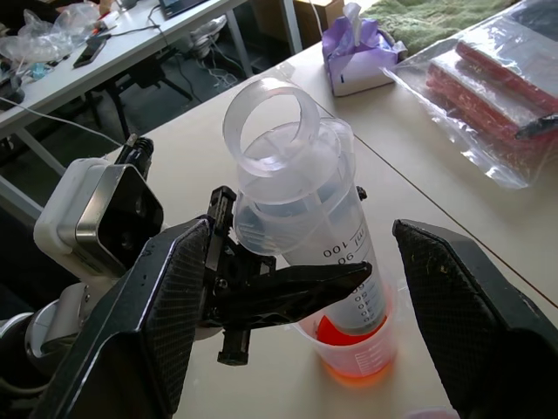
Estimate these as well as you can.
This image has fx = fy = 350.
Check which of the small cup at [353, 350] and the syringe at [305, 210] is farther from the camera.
The small cup.
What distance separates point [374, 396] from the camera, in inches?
Approximately 9.9in.
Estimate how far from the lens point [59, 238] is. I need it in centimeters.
Approximately 13.1cm.
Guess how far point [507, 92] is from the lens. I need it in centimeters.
Approximately 33.7cm.
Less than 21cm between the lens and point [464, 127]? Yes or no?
No.
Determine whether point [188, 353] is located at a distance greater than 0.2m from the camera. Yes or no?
No.
